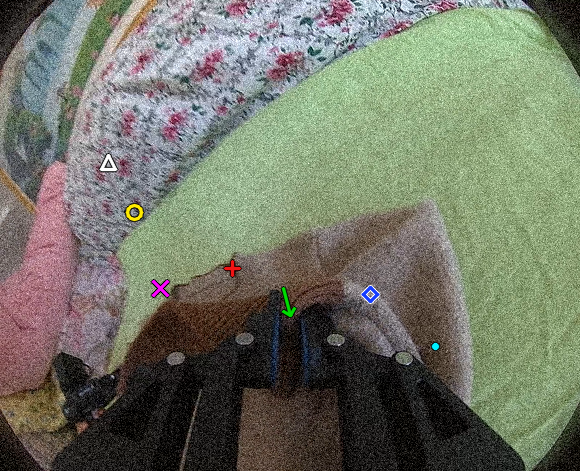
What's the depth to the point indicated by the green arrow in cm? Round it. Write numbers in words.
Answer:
Ten centimetres.
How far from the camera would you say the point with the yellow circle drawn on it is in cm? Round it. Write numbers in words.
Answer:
Forty-five centimetres.
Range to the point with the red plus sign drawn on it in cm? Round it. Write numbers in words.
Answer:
Twenty-five centimetres.
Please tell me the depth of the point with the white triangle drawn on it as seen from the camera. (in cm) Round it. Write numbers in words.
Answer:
Thirty-three centimetres.
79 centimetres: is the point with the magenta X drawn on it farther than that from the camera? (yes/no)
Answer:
No.
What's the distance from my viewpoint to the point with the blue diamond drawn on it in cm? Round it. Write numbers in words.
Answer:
Ten centimetres.
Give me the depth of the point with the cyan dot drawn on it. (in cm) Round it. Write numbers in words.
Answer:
Seven centimetres.
